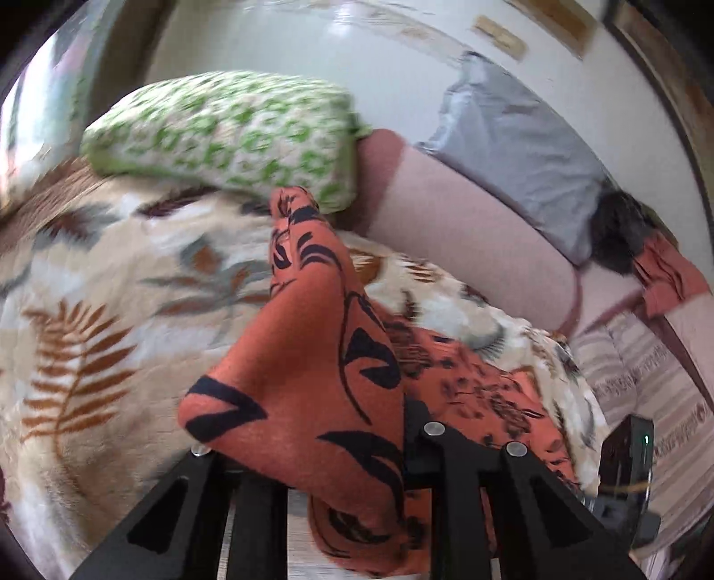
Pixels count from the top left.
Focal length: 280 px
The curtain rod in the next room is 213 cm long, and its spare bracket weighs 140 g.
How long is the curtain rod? The curtain rod is 213 cm long.
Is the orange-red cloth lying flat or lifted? Part of it is lifted up by the gripper.
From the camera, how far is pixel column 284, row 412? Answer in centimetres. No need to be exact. 6
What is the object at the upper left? A green and white pillow
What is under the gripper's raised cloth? A leaf-patterned cream blanket
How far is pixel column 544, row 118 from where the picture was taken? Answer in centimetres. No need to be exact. 49
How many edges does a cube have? Twelve edges
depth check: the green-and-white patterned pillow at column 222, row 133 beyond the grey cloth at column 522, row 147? no
